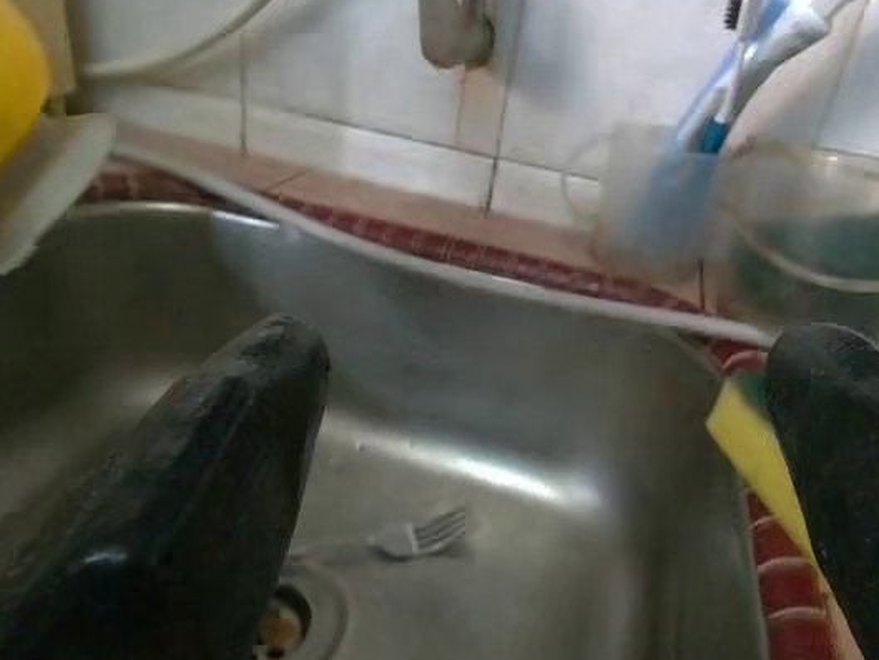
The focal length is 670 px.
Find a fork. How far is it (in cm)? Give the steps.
Pixel: (412, 541)
Endpoints: (322, 563), (467, 525)
Apparent span = √((467 - 322)² + (563 - 525)²) = 150 px
Real span ≈ 8.8 cm
Distance = focal length × real span / apparent span = 670 × 8.8 / 150 = 39.3 cm
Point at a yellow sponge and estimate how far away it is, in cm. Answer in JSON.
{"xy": [741, 426], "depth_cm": 24.5}
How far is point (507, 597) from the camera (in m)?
0.376
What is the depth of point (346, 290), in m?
0.412
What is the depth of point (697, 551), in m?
0.280
